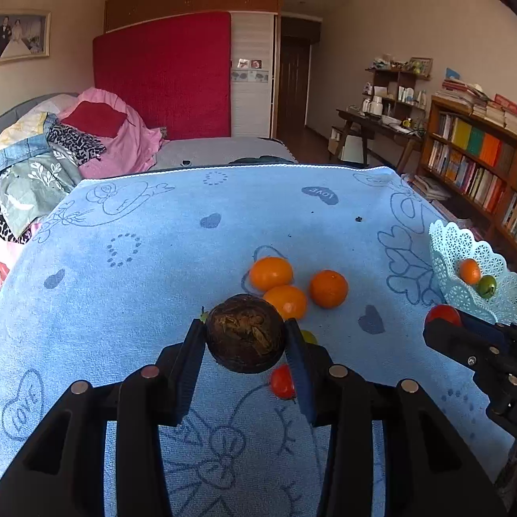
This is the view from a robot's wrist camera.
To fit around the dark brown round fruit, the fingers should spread four centimetres.
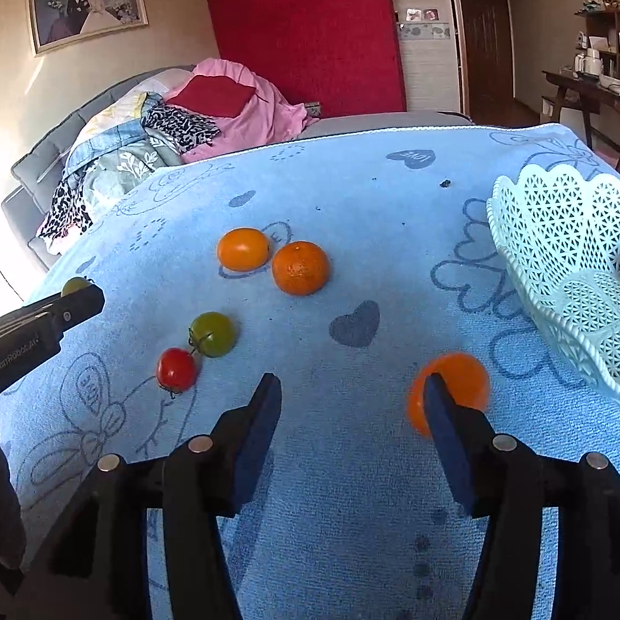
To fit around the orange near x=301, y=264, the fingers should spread four centimetres.
